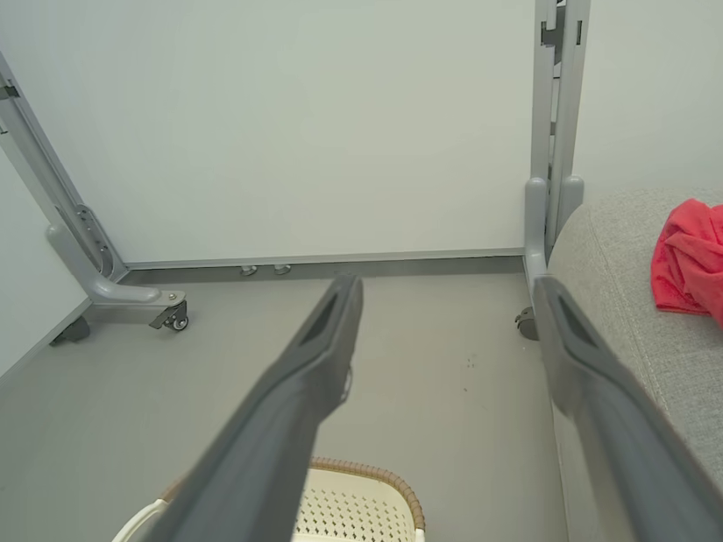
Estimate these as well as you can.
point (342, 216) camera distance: 96.2 cm
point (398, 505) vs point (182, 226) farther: Point (182, 226)
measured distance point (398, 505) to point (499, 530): 17.5 cm
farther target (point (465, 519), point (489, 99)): Point (489, 99)
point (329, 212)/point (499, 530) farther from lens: Point (329, 212)
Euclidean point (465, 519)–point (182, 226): 87.7 cm
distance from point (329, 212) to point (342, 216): 3.0 cm
